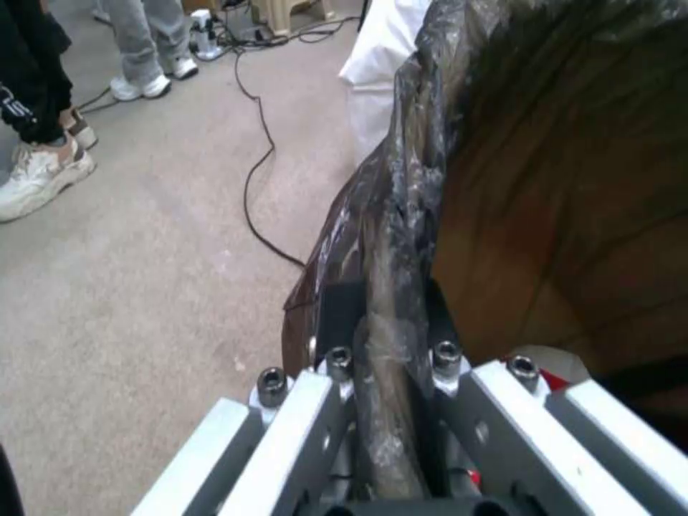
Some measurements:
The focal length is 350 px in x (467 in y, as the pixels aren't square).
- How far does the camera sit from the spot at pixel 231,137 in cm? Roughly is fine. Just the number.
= 121
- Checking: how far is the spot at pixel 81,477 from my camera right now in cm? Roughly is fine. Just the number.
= 55
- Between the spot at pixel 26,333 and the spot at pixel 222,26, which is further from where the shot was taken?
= spot at pixel 222,26
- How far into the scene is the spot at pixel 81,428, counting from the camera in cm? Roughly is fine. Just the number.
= 60
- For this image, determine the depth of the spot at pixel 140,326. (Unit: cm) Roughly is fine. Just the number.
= 73
